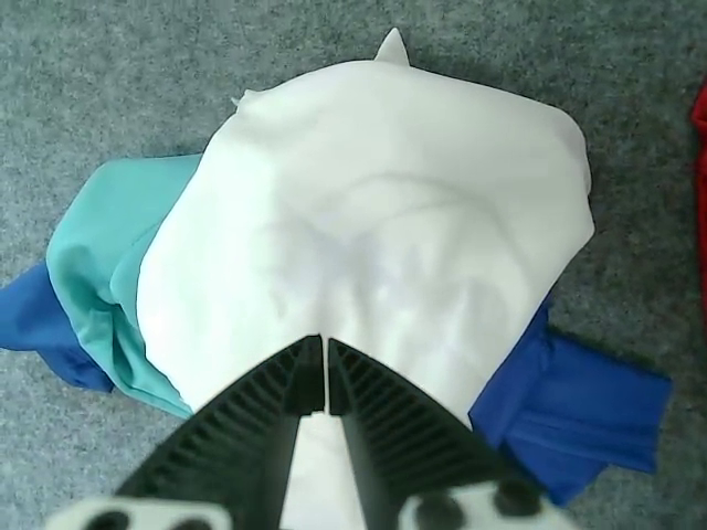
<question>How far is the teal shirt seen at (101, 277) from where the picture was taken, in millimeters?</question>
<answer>It's roughly 237 mm from the lens.</answer>
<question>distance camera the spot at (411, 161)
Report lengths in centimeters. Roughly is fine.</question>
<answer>It's 20 cm away.</answer>
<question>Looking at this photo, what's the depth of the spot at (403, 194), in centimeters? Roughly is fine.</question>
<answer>20 cm from the camera.</answer>
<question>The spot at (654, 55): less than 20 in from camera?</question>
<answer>Yes.</answer>
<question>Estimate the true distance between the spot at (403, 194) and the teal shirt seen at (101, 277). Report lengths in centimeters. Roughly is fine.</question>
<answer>About 15 cm apart.</answer>
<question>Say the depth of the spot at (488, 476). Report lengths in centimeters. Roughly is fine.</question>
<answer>8 cm from the camera.</answer>
